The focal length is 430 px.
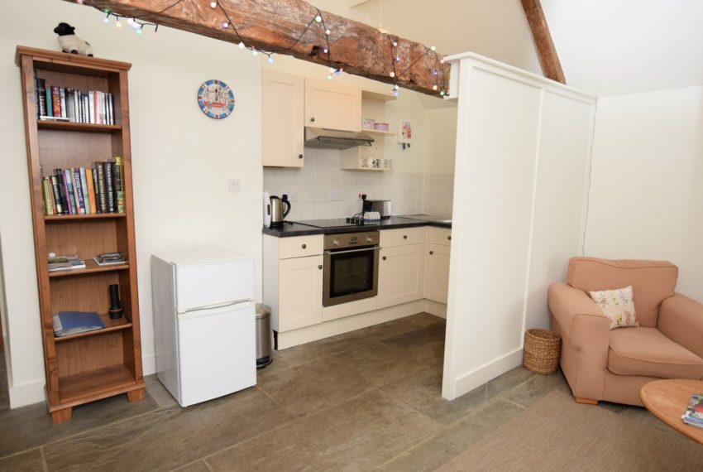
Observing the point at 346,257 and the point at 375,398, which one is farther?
the point at 346,257

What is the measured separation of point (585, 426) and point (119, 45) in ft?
11.7

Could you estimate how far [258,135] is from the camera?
3.26m

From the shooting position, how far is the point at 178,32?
2.85 m

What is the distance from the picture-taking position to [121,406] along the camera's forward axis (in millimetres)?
2557

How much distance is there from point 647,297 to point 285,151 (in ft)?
9.59

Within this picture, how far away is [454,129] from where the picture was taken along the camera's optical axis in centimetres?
482

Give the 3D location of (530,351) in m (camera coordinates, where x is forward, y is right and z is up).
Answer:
(3.18, 1.32, -0.85)

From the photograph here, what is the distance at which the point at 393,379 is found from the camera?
2992 millimetres

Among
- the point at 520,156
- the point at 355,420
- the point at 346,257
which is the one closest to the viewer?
the point at 355,420

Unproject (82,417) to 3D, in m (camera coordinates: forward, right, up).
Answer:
(2.43, -1.51, -1.02)

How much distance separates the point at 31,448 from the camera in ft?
7.04

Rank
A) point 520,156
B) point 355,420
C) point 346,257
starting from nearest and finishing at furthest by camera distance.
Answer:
point 355,420, point 520,156, point 346,257

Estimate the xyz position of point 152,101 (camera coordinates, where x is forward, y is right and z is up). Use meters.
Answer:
(2.79, -1.28, 0.87)

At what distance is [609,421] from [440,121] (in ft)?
11.2

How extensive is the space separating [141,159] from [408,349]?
242 centimetres

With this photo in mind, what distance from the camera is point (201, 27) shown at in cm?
194

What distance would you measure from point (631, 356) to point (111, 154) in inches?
133

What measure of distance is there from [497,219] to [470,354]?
0.90 m

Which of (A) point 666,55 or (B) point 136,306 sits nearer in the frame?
(B) point 136,306

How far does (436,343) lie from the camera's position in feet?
12.1

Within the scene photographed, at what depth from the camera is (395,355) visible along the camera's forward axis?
3396mm
